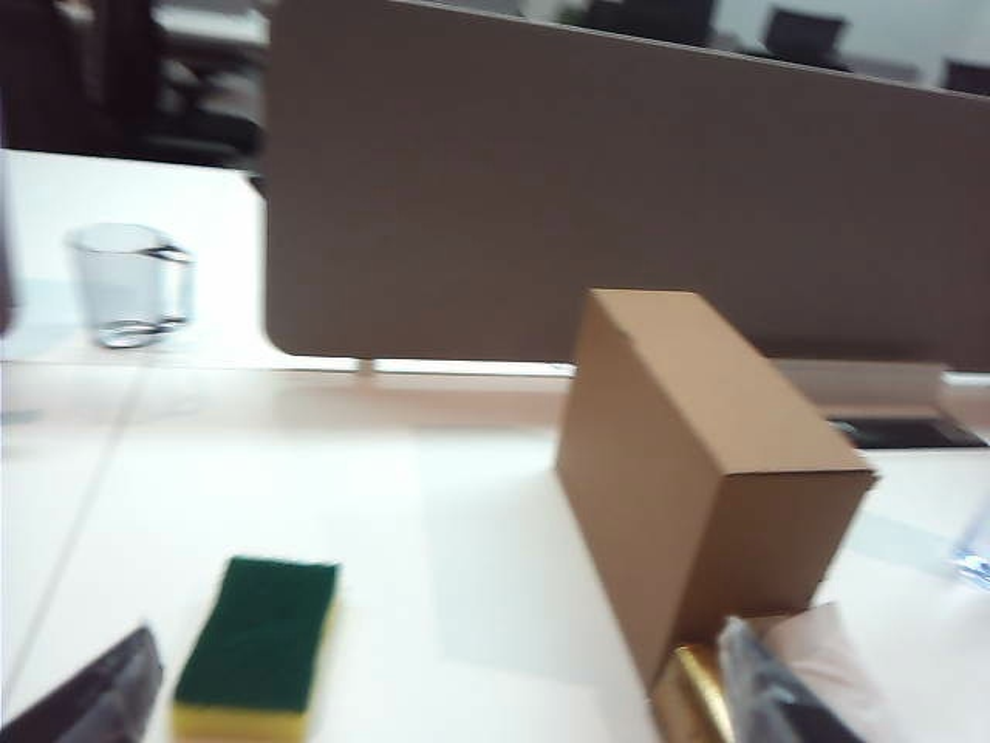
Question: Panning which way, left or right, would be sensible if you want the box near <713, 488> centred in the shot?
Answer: Right

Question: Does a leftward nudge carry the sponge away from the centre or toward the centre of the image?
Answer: Away from the centre

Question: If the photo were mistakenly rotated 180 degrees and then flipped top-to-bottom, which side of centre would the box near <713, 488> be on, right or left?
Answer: Left

